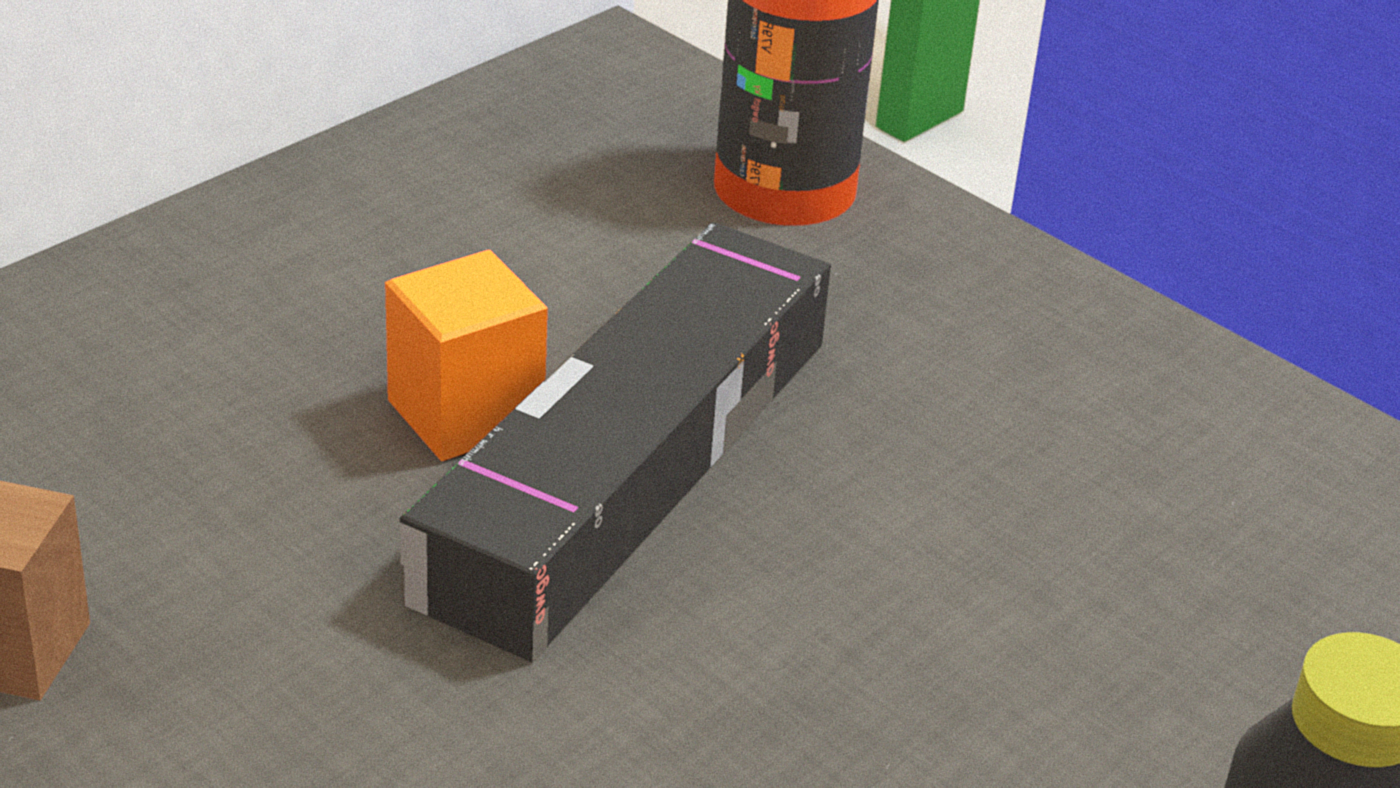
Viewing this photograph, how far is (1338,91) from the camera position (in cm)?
117.4

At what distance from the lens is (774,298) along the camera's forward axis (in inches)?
30.61

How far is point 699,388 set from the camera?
737 mm

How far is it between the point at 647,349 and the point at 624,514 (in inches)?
2.57

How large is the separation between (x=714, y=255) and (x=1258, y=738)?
29.6cm

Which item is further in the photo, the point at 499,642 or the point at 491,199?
the point at 491,199

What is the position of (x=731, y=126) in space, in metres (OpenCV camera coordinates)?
(0.011, -0.097, 0.865)

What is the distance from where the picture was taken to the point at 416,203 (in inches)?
34.38

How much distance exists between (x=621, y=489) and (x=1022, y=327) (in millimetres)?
197

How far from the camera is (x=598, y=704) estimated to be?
26.57 inches

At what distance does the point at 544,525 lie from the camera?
2.234ft

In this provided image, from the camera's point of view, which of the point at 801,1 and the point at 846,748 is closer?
the point at 846,748

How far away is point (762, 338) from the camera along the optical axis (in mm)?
762

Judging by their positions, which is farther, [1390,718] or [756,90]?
[756,90]

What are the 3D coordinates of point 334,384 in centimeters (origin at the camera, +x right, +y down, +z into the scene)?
(-12.0, -0.3, 78.5)

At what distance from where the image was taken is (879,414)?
2.590 feet

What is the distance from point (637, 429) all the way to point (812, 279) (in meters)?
0.101
